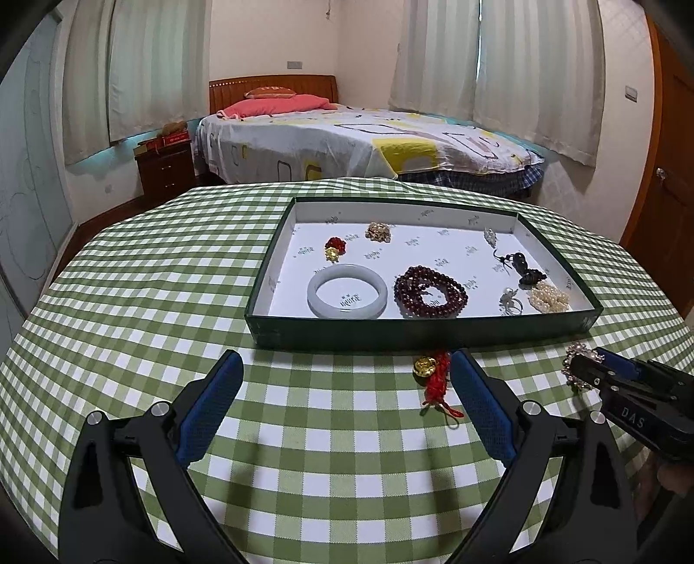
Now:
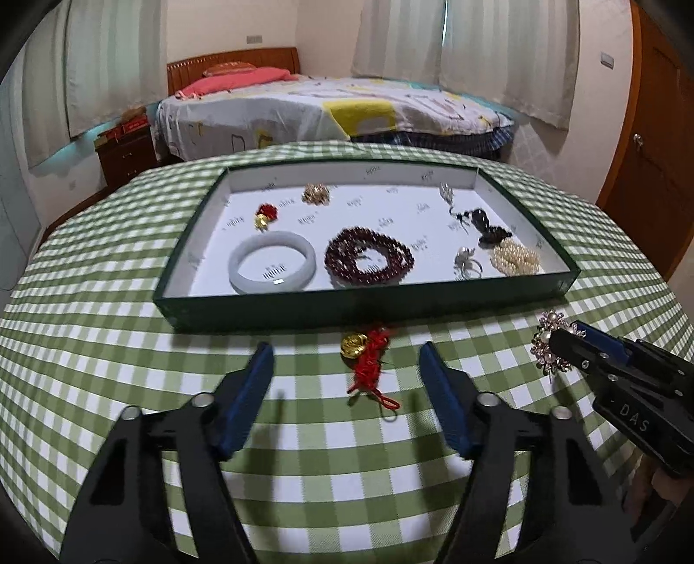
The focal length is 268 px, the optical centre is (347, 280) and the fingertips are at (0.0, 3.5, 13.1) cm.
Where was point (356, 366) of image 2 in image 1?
[428, 384]
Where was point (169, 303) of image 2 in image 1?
[261, 322]
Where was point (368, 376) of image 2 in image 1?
[439, 392]
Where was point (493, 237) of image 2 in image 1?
[531, 280]
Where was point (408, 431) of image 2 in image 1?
[468, 437]
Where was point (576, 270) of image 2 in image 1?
[599, 308]
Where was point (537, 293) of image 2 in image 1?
[567, 328]
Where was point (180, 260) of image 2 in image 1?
[263, 283]
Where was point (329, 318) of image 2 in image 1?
[402, 344]
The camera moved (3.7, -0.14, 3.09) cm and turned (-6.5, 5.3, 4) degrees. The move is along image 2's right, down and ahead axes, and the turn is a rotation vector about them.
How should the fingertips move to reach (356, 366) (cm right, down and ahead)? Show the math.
Same point in image 1: (428, 384)
Lens distortion: too large to triangulate
Depth ≈ 14.4 cm
Right of the camera ≈ 0.5 cm
Down from the camera ≈ 4.8 cm
From the fingertips = (right, down, depth) - fingertips = (0.5, 4.8, 14.4) - (0.0, 3.5, 13.1) = (0.5, 1.3, 1.3) cm
If I closed now, would that point be between the fingertips? maybe
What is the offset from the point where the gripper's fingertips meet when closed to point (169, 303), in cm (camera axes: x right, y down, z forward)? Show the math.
Same point in image 1: (261, 322)
Lens distortion: too large to triangulate
Depth ≈ 13.3 cm
Right of the camera ≈ -10.5 cm
Down from the camera ≈ 1.4 cm
From the fingertips = (right, down, depth) - fingertips = (-10.5, 1.4, 13.3) - (0.0, 3.5, 13.1) = (-10.5, -2.1, 0.2) cm
If I closed now, would that point be between the fingertips? no
